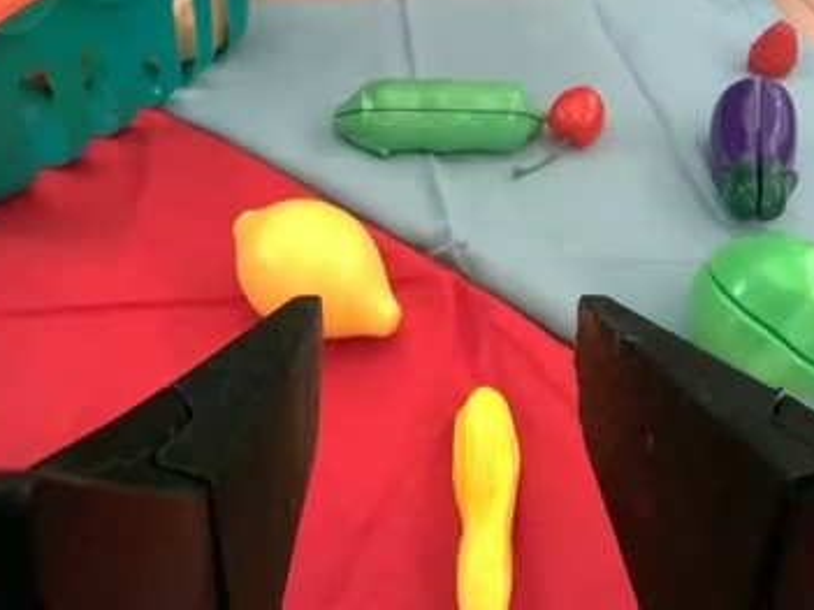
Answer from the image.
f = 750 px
If the picture were mirrored vertically, on which side of the green pear would the small red fruit at pixel [578, 117] show up, right or left? -> left
Making a two-panel strip of the purple eggplant and the green cucumber arranged as they are in the photo, which panel goes on the right, the green cucumber or the purple eggplant? -> the purple eggplant
If pixel size alone were used to judge real size, would that method overestimate or underestimate the green pear relative to the strawberry at pixel [771, 49]? -> overestimate
Which direction, right or left, do you sweep the purple eggplant to get it closer to the gripper, as the camera sees it? -> left
Between the claim that the green cucumber is further left than the small red fruit at pixel [578, 117] and the claim that the small red fruit at pixel [578, 117] is further left than the green cucumber, which is mistaken, the second claim or the first claim? -> the second claim
Which side of the green pear, right or left in the camera view, faces away from the lemon? -> right
